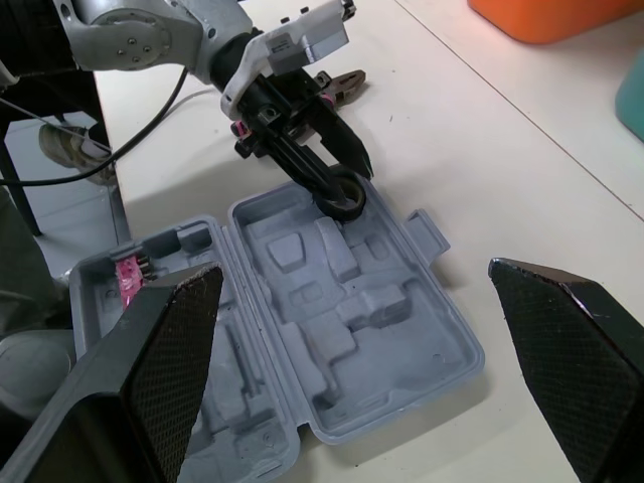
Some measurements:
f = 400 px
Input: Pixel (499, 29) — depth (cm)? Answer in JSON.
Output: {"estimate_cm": 48.5}
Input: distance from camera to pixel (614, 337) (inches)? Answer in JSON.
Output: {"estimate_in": 2.5}
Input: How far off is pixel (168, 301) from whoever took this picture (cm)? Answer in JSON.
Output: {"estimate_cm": 7.1}
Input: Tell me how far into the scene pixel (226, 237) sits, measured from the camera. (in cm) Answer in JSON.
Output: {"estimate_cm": 31.3}
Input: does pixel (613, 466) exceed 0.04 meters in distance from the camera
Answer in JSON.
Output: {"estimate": true}
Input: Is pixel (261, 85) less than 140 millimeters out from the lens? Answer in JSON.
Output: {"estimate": false}
